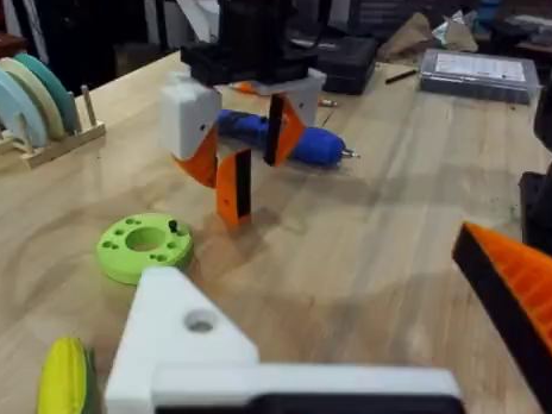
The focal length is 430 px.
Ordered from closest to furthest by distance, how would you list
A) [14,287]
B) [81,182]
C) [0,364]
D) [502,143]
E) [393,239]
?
[0,364] < [14,287] < [393,239] < [81,182] < [502,143]

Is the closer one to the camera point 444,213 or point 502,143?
point 444,213

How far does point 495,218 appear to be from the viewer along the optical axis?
0.492m

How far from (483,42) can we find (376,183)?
1.504 meters

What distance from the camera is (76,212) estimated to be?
18.61 inches

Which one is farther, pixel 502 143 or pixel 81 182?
pixel 502 143

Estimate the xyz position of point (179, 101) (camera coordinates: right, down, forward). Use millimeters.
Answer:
(-75, -81, 334)

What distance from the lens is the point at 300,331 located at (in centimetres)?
35.4

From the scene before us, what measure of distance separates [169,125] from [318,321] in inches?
8.03

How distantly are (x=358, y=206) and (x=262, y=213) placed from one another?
112mm

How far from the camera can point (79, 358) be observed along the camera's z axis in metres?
0.295

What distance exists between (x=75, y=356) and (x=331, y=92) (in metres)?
0.637

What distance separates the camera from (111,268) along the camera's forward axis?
1.242 ft

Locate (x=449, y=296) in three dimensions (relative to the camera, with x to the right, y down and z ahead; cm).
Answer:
(15.4, 8.0, 39.2)

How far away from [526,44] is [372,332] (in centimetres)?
175.9

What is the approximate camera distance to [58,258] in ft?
1.353

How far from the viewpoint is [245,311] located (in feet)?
1.207

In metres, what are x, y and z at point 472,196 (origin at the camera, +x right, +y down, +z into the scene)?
(0.234, -0.012, 0.528)

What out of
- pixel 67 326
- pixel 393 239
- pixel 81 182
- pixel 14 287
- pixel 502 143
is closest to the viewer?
pixel 67 326

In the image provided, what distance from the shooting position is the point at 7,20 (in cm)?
258.6

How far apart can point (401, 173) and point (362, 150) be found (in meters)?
0.073

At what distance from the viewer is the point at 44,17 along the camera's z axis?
2153mm
